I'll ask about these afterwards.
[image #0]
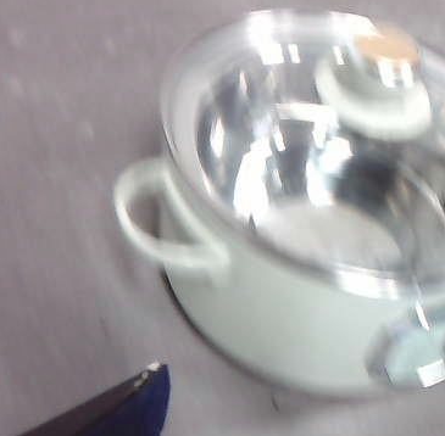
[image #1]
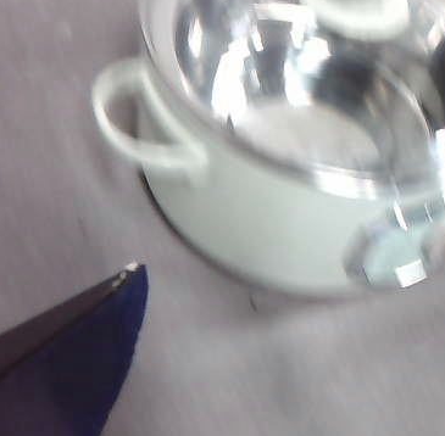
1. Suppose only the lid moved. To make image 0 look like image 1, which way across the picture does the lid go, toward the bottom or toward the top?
toward the top
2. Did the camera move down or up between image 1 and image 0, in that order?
up
